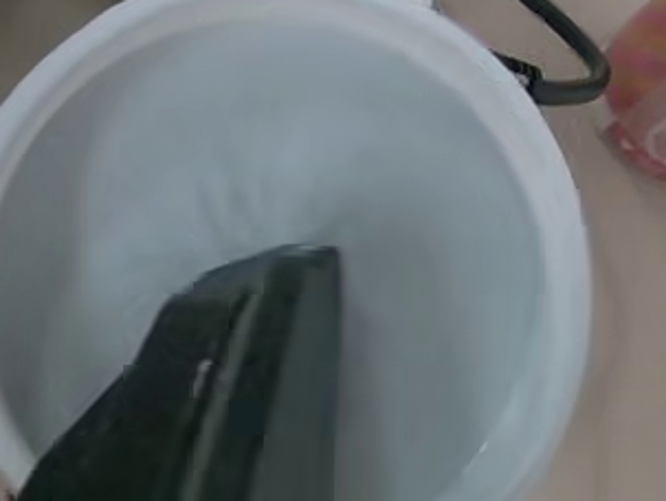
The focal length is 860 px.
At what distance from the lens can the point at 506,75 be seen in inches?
3.58

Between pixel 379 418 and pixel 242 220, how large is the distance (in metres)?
0.03

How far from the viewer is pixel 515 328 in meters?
0.09

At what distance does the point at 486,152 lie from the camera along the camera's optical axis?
0.09 meters

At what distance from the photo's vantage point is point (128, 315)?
0.10 metres

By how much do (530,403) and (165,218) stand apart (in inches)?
1.77

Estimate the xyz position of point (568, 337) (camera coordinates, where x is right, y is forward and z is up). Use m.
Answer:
(0.025, 0.089, -0.009)

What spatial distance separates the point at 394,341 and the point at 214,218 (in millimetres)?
25

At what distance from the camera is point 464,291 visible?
0.313 ft

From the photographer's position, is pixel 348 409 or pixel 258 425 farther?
pixel 348 409

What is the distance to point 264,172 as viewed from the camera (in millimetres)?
101

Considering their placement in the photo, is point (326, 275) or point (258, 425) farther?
point (326, 275)

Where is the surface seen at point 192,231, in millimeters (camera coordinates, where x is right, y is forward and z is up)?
(-15, 101, 2)

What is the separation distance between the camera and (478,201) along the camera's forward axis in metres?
0.09

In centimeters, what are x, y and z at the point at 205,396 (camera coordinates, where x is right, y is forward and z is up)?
(-0.9, 6.7, -1.1)

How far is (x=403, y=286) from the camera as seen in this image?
0.325 feet

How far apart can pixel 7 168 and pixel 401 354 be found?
0.146ft

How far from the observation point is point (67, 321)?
0.315ft

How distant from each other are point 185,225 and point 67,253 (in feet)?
0.04

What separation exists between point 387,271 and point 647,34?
0.21 meters
